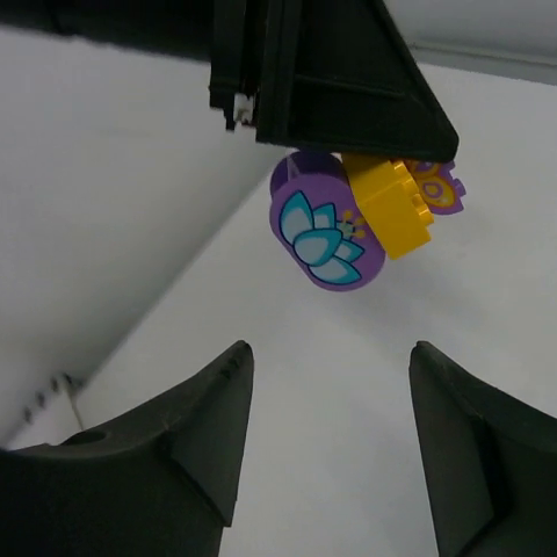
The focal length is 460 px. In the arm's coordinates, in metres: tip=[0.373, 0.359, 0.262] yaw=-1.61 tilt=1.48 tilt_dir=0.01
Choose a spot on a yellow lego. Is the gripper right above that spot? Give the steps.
Yellow lego: pixel (390, 202)
Where the gripper would land: (509, 494)
Gap right in the picture: about 0.024 m, after correcting for the viewing angle (in raw pixels, the point is left of the landing spot)
Gap up in the picture: about 0.061 m
Picture right, in the arm's axes = (cos(yaw), sin(yaw)) = (cos(-1.61), sin(-1.61)) = (-0.039, -0.999)
Picture up, in the arm's axes = (-sin(yaw), cos(yaw)) = (0.999, -0.039)
Move = gap right * picture right + gap up * picture up = 0.024 * (-0.039, -0.999) + 0.061 * (0.999, -0.039) = (0.060, -0.026) m
Target = tip + move = (0.373, 0.359) + (0.060, -0.026) = (0.433, 0.333) m
Length of the move = sqrt(0.060^2 + (-0.026)^2) = 0.065 m
Lined up (within 0.02 m)? 0.065 >= 0.02, so no
